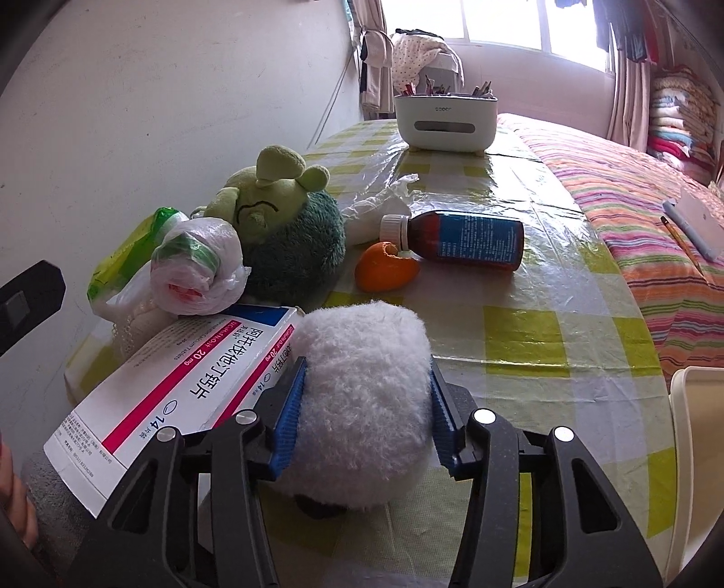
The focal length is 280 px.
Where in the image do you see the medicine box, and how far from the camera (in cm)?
(180, 388), 9.2 cm

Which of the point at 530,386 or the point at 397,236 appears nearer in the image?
the point at 530,386

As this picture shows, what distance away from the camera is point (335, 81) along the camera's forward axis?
1058 millimetres

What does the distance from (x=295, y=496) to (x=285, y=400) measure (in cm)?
4.8

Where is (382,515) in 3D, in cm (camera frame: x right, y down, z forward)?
(0.8, 9.6, 9.4)

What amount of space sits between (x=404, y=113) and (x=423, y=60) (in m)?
1.655

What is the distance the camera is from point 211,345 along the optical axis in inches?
4.75

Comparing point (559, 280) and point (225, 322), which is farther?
point (559, 280)

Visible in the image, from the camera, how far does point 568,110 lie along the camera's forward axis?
5.177 feet

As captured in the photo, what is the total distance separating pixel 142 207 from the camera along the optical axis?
0.427 metres

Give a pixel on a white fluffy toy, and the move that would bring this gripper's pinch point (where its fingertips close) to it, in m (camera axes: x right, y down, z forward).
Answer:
(362, 362), offset (-0.002, -0.013, -0.029)

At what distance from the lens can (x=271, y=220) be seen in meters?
0.159

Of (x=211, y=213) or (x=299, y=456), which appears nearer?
(x=299, y=456)

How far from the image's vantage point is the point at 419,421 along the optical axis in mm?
89

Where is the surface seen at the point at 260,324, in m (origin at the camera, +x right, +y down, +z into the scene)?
(-0.056, 0.015, 0.144)

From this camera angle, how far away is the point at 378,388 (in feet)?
0.308

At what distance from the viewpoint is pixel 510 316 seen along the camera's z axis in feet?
0.555

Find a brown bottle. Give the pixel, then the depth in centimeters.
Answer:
(466, 239), 18.8 centimeters

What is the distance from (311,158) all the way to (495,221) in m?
0.482

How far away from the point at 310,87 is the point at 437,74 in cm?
118.0
